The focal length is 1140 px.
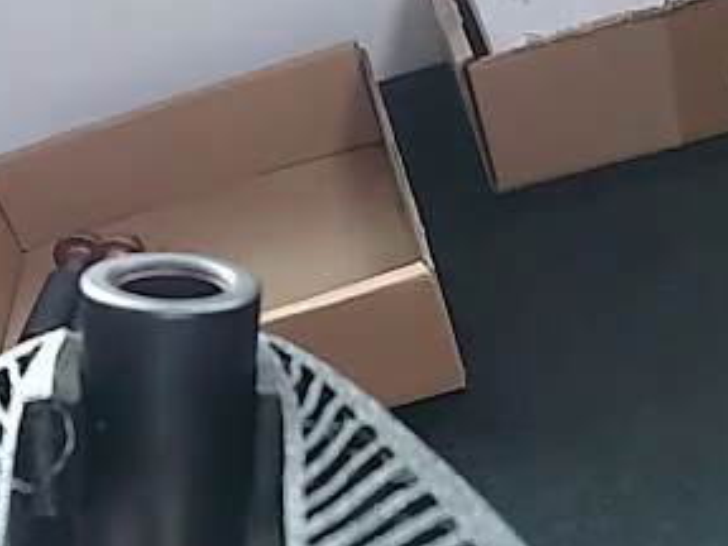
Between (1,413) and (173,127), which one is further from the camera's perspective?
(173,127)

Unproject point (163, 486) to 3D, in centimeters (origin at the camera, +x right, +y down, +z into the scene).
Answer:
(-2.1, 2.3, 12.2)

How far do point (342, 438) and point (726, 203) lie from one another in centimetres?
27.2

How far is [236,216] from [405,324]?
13.1 centimetres

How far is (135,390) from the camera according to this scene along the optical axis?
0.387 ft

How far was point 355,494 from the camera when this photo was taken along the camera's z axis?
0.351ft

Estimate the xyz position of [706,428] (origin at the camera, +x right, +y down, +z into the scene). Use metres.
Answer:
(0.081, 0.037, 0.297)

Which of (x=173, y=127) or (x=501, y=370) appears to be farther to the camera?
(x=173, y=127)

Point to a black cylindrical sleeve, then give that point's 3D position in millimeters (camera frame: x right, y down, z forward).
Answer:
[157, 458], at (-21, 19, 120)

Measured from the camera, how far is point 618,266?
0.351 metres

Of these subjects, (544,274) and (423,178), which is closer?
(544,274)

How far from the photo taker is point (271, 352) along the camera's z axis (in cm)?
13.0

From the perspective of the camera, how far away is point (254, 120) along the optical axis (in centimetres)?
42.9

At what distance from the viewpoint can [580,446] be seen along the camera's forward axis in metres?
0.302

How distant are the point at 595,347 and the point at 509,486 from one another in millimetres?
52

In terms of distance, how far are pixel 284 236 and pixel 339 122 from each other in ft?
0.187

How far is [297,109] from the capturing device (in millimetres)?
427

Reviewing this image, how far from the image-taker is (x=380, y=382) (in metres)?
0.316
